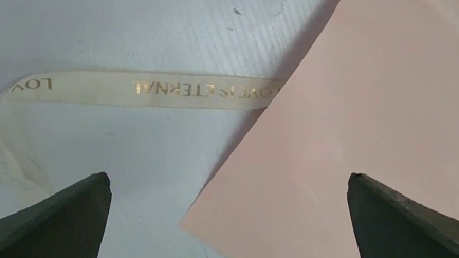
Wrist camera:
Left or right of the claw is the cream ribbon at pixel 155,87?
Left, no doubt.
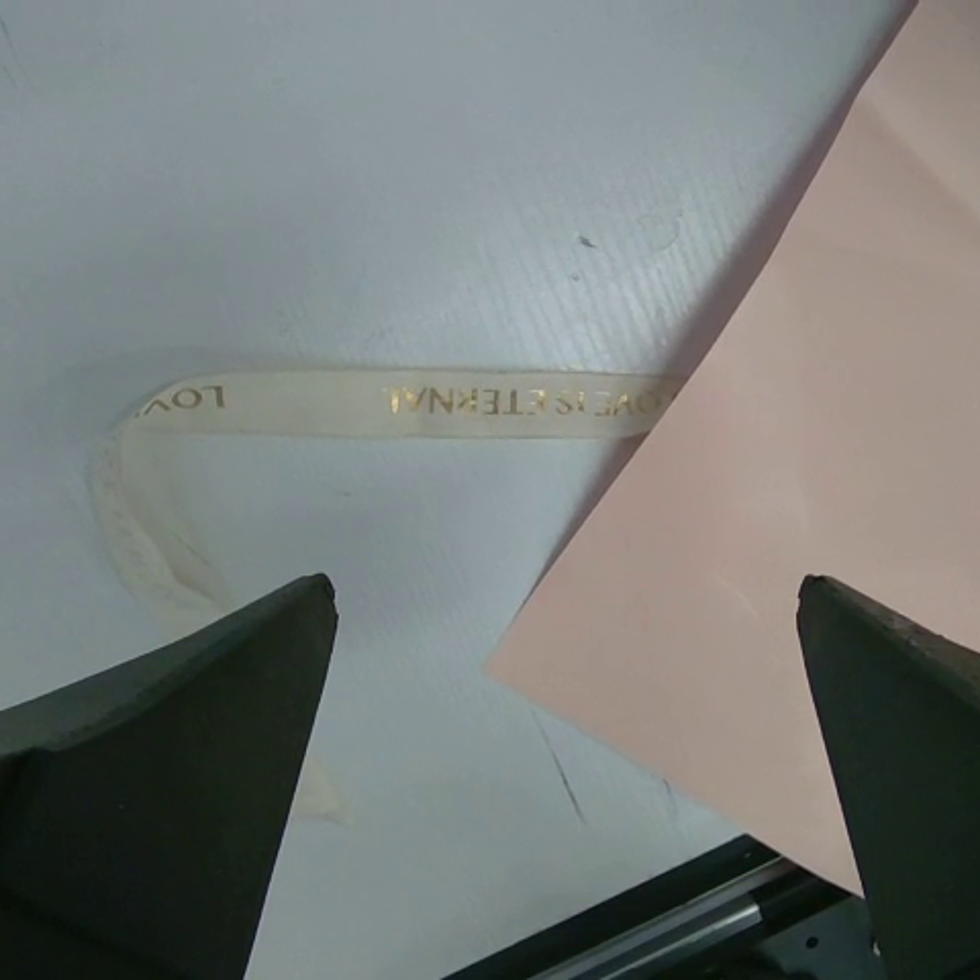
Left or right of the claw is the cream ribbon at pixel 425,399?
Left, no doubt.
